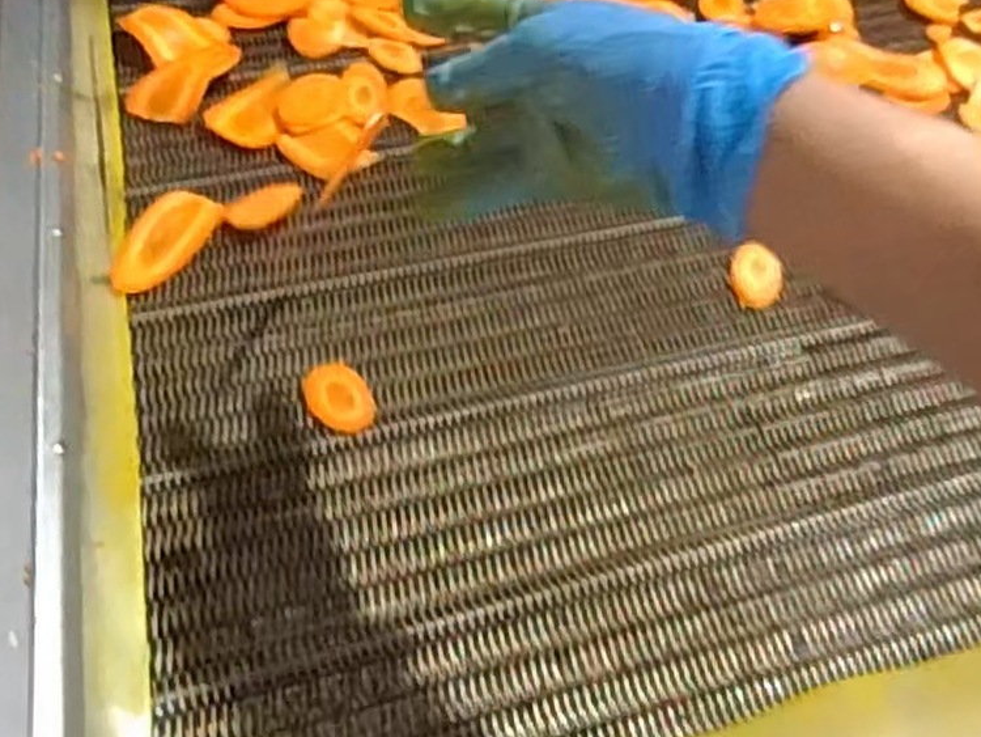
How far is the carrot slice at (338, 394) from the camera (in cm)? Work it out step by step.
Edges: (302, 398), (374, 398)
Physical size ≈ 4.0 cm
Apparent size = 374 - 302 = 72 px
Focal length ≈ 970 px
Distance from the camera = focal length · physical size / apparent size = 970 · 4.0 / 72 = 53.9 cm
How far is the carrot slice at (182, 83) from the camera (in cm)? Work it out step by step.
Edges: (134, 117), (238, 47)
Physical size ≈ 9.0 cm
Apparent size = √((238 - 134)² + (117 - 47)²) = 125 px
Distance from the camera = focal length · physical size / apparent size = 970 · 9.0 / 125 = 69.8 cm
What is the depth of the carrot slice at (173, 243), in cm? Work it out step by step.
Edges: (203, 195), (116, 292)
Physical size ≈ 8.1 cm
Apparent size = √((203 - 116)² + (292 - 195)²) = 130 px
Distance from the camera = focal length · physical size / apparent size = 970 · 8.1 / 130 = 60.4 cm
